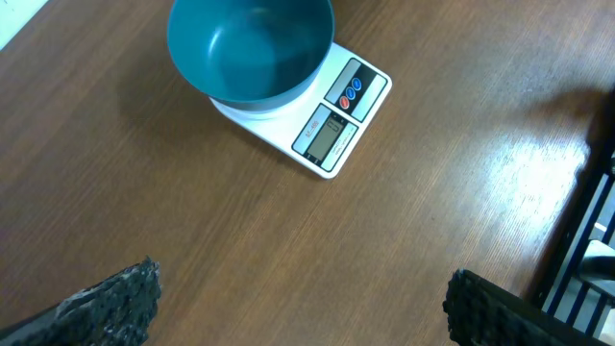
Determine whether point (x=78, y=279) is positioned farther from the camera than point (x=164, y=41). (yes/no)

no

